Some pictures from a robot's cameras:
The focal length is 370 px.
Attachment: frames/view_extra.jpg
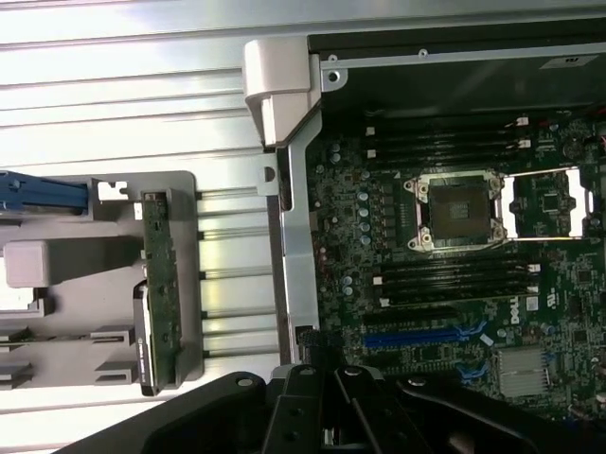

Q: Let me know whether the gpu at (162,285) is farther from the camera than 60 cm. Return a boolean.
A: False
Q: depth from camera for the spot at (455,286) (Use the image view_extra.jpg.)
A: 35.4 cm.
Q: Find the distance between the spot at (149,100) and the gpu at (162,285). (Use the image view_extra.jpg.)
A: The distance is about 18.7 cm.
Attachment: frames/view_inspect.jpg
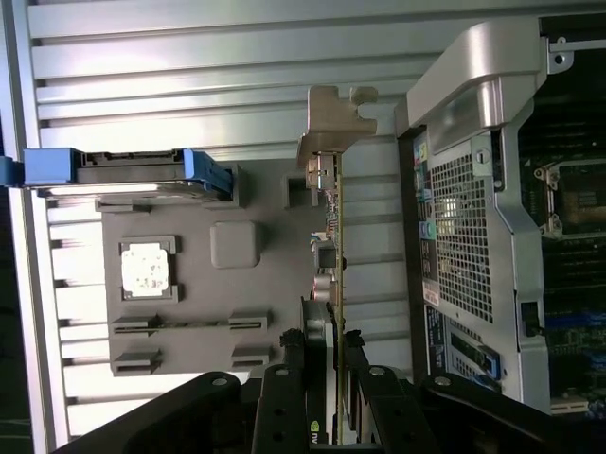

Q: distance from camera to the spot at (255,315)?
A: 35.3 cm, roughly.
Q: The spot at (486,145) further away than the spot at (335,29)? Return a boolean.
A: False
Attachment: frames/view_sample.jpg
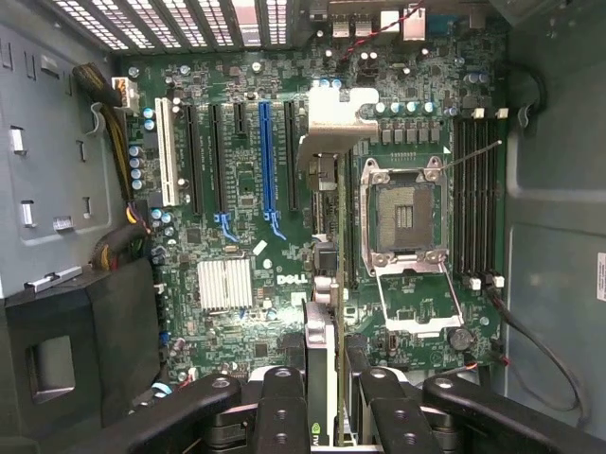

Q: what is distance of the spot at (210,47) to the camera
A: Roughly 29.3 cm from the viewpoint.
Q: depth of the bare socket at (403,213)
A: The depth is 32.4 cm.
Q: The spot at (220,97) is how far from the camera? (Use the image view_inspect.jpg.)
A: I'd estimate 36.9 cm.
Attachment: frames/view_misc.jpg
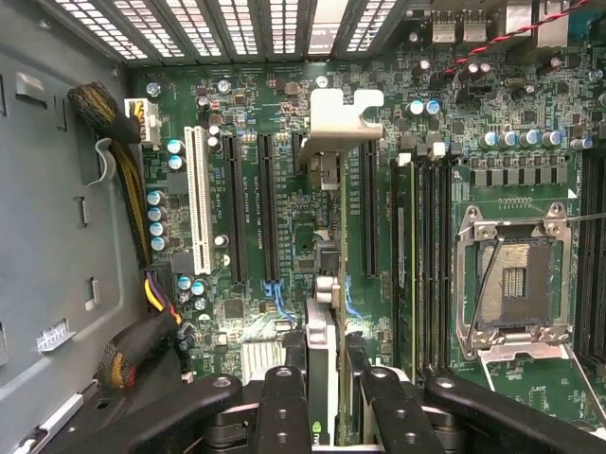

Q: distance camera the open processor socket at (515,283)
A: The depth is 24.3 cm.
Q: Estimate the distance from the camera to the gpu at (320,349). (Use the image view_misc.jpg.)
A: The gpu at (320,349) sits about 13.2 cm away.
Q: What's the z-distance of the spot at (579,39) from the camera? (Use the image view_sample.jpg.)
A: About 23.9 cm from the camera.
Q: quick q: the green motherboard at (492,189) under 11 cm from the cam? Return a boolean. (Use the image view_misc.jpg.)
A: False
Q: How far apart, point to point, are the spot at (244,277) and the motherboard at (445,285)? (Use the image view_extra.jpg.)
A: I'd say 19.4 cm.
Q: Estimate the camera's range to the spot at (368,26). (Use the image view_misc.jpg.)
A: It's 17.9 cm away.
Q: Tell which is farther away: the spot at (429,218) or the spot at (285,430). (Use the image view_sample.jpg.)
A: The spot at (429,218) sits farther back.
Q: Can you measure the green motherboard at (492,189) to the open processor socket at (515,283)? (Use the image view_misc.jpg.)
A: Somewhere around 6.4 cm.
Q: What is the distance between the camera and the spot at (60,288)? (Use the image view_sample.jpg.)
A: Roughly 20.6 cm from the viewpoint.
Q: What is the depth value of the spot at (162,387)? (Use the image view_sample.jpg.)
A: Its depth is about 24.1 cm.
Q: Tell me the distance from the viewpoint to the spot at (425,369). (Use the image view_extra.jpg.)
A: Somewhere near 35.9 cm.
